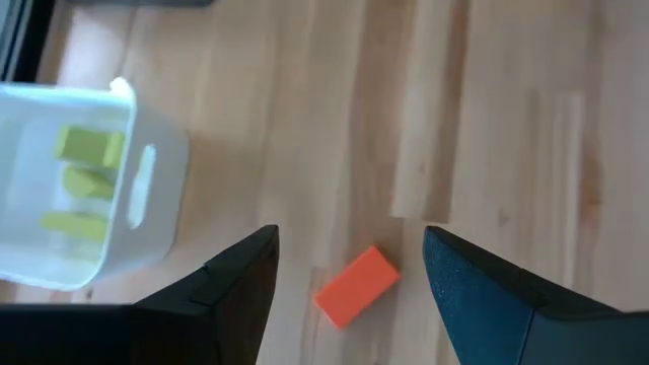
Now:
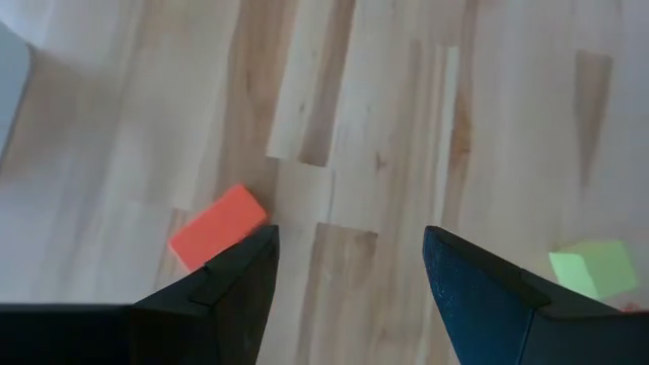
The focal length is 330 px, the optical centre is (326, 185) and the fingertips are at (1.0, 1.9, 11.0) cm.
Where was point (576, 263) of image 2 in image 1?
out of view
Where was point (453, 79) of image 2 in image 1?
[578, 128]
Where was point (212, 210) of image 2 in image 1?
[350, 269]
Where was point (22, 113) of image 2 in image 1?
[187, 186]
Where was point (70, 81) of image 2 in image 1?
[220, 155]
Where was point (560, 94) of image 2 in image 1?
out of view
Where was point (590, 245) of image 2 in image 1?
out of view
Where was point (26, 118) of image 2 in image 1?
[191, 190]
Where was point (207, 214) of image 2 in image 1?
[346, 273]
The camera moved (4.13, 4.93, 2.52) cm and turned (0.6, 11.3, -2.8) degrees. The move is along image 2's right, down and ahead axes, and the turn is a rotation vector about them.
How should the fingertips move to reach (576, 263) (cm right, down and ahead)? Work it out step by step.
Same point in image 1: out of view, so can't triangulate
Estimated depth: about 21.3 cm
Right of the camera: about 16.4 cm
Down from the camera: about 5.1 cm
Offset = (right, down, depth) - fingertips = (16.4, 5.1, 21.3) - (1.0, 1.9, 11.0) = (15.4, 3.2, 10.3) cm
Would the fingertips close on that exact spot? no
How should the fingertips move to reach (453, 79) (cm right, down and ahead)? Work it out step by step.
Same point in image 1: (578, 128)
Lens distortion: small
Without the rotation = (578, 128) rotated by (-0.6, -11.3, 2.8) degrees = (489, 147)
Parallax in y = 147 - 79 = 68 px
Pixels from centre = 147 - 185 = -38 px
Depth = (focal length * move down - pixels from centre * move ahead) / parallax = (330 * 4.93 - (-38) * 2.52) / 68 = (1626.9 - (-95.76)) / 68 = 1722.66 / 68 = 25.3 cm
Right of the camera = (x - centre x) * depth / focal length = (453 - 326) * 25.3 / 330 = 9.7 cm
Down from the camera = (y - centre y) * depth / focal length = (79 - 185) * 25.3 / 330 = -8.1 cm
Offset = (right, down, depth) - fingertips = (9.7, -8.1, 25.3) - (1.0, 1.9, 11.0) = (8.7, -10.0, 14.3) cm
Would the fingertips close on that exact spot? no
